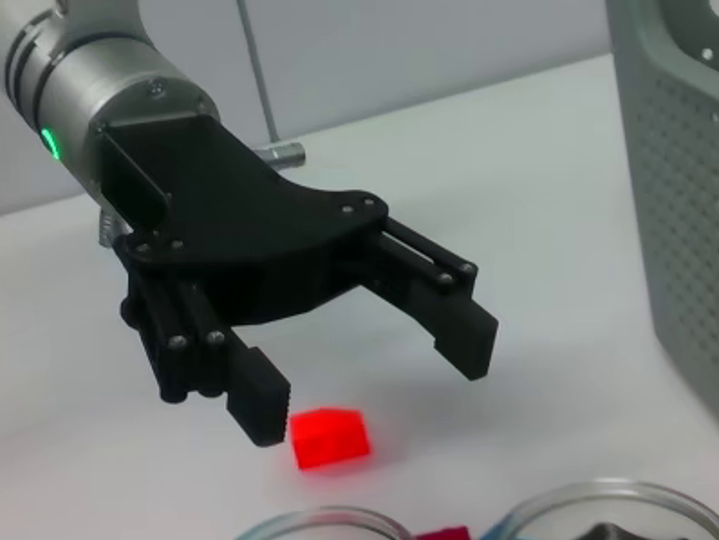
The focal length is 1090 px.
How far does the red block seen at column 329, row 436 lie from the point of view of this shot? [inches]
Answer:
About 18.4 inches.
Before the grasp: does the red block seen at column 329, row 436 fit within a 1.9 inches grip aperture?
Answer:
yes
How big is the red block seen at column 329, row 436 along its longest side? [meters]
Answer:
It comes to about 0.033 meters.
